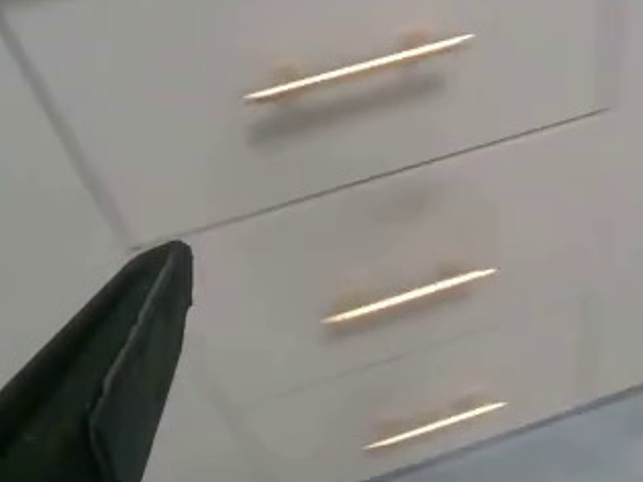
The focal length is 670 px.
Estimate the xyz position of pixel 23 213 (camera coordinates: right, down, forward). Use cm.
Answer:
(-20.1, -1.8, 48.1)

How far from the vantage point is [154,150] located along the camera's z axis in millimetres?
475

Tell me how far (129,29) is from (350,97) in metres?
0.15

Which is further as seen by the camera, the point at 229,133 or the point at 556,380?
the point at 556,380

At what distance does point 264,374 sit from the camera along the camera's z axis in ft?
2.09

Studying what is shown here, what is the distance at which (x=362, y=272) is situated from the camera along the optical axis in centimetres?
58.4

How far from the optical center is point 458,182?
0.55m

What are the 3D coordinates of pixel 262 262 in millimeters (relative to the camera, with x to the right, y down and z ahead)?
(-47, 18, 556)

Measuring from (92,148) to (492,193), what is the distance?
0.31 m

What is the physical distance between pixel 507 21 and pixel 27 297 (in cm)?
40.4

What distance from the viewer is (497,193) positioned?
0.56m

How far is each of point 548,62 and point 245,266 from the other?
28.6cm

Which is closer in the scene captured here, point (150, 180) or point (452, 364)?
point (150, 180)

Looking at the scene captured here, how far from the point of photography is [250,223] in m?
0.53

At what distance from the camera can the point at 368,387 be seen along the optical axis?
0.69 m

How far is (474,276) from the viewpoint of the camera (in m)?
0.61

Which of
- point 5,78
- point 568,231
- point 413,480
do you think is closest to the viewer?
point 5,78

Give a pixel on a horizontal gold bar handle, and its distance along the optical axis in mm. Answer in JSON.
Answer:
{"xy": [358, 70], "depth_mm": 460}
